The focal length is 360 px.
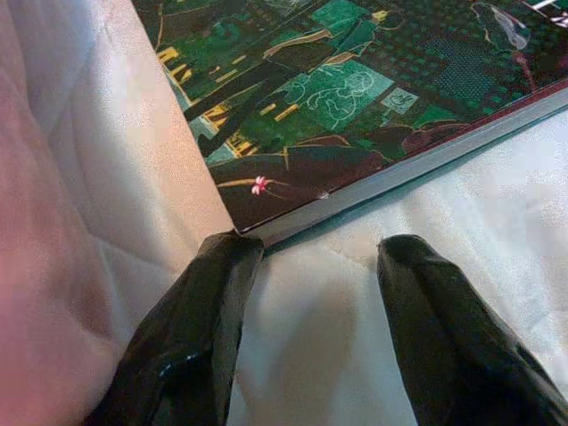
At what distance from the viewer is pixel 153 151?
0.402ft

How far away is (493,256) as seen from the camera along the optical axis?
0.369ft

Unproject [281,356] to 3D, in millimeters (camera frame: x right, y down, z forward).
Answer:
(-1, 41, 103)

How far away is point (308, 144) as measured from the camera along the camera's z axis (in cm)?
10.5

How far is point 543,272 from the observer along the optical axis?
0.355ft

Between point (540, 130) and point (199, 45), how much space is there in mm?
125

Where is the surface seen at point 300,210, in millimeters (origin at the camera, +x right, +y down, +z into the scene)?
(4, -1, 97)

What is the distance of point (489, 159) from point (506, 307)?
0.049m

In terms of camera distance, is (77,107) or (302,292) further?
(77,107)

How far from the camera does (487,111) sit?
0.107m

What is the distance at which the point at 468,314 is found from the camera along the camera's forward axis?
64mm

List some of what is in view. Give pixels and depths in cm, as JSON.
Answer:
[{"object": "book", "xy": [355, 98], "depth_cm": 11.3}]

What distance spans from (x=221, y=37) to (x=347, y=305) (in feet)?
0.342

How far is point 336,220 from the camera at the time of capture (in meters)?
0.117

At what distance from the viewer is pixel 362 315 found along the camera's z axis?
10.4 centimetres

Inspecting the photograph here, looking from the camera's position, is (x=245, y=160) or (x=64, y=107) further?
(x=64, y=107)

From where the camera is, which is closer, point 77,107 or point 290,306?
point 290,306

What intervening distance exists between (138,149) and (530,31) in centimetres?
13.7
